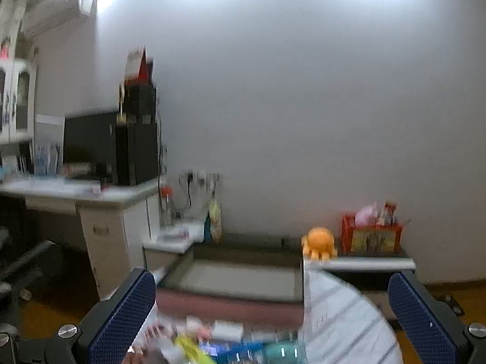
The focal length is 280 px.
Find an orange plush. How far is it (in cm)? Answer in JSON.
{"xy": [319, 241], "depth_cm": 138.4}
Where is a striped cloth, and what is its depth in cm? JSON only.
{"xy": [347, 363], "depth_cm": 36.1}
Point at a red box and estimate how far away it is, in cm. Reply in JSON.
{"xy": [371, 234], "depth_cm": 143.2}
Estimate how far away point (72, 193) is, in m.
1.27
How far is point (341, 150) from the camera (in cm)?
156.7
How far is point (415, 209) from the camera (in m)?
1.59
